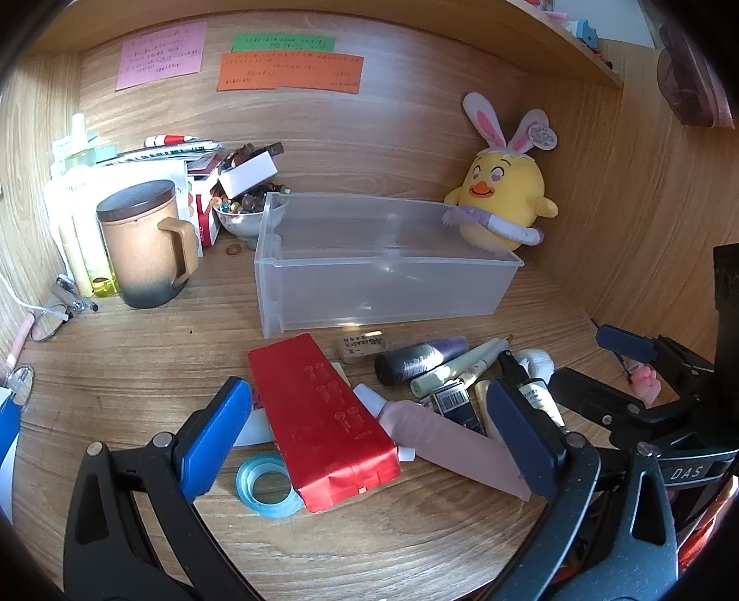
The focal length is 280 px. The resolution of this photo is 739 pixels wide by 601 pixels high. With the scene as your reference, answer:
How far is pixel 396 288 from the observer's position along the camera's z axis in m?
0.248

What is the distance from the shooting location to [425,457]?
0.528ft

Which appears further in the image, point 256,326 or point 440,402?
point 256,326

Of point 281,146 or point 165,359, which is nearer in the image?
point 165,359

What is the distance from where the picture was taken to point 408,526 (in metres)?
0.126

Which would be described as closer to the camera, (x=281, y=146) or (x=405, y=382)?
(x=405, y=382)

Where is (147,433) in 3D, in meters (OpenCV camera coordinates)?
(-0.155, 0.093, 0.135)

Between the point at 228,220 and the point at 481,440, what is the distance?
349 millimetres

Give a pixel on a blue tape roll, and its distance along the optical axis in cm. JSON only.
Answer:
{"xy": [265, 485], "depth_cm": 13.5}

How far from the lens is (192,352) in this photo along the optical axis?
0.202 metres

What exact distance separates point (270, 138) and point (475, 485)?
0.463 metres

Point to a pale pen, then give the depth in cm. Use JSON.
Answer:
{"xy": [457, 367], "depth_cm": 22.3}

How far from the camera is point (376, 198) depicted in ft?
1.141

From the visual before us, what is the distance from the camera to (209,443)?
0.068 meters

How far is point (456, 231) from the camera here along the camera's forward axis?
379 mm

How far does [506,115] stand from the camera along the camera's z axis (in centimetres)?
42.1

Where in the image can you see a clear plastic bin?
(369,287)

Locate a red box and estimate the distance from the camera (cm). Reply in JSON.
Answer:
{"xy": [323, 421], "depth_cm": 14.3}

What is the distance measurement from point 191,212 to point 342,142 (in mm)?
246

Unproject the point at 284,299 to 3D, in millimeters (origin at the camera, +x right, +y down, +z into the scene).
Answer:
(-67, 0, 217)

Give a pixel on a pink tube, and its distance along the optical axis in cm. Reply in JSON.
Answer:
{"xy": [443, 438], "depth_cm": 16.0}

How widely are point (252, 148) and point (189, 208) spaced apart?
4.48 inches

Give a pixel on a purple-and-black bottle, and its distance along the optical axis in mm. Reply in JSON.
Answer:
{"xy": [420, 361], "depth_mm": 213}
